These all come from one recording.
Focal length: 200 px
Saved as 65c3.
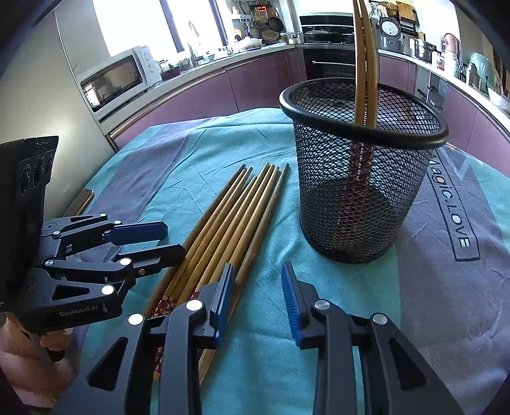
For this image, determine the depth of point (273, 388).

0.081 meters.

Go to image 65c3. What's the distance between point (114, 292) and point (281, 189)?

0.150 meters.

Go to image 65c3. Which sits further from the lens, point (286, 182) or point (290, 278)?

Point (286, 182).

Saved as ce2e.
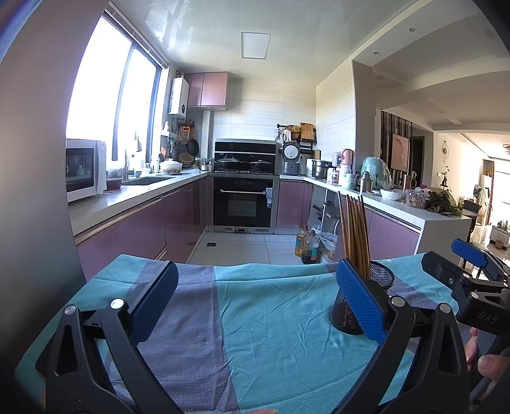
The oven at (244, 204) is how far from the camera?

2.458 meters.

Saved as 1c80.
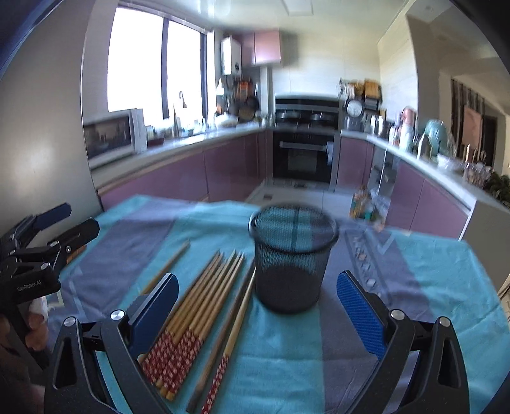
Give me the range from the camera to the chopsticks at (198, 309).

0.202 meters.

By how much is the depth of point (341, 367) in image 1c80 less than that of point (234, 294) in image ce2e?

0.185 meters.

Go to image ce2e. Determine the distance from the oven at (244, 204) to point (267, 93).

1.718 meters.

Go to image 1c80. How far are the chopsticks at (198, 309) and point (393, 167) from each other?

1.653 meters.

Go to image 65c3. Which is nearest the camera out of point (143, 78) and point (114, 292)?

Point (114, 292).

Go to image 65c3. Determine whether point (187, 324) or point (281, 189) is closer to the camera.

Point (187, 324).

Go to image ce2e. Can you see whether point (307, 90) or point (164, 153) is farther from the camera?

Point (307, 90).

